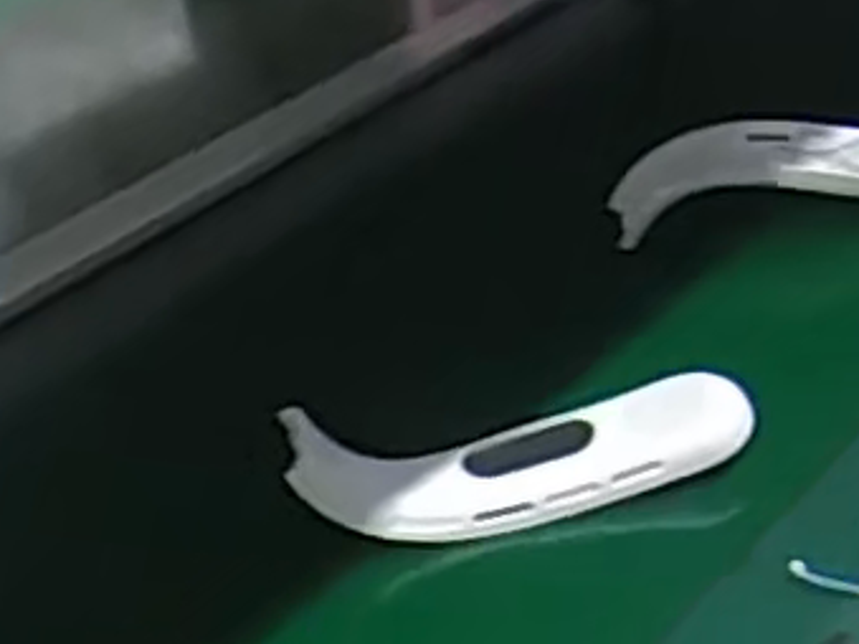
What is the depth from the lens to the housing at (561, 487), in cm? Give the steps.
Edges: (284, 478), (754, 436)
Actual size parallel to the image plane ≈ 20.0 cm
Size in the image = √((754 - 284)² + (478 - 436)²) = 472 px
Focal length ≈ 1550 px
Distance from the camera = focal length · actual size / size in the image = 1550 · 20.0 / 472 = 65.7 cm
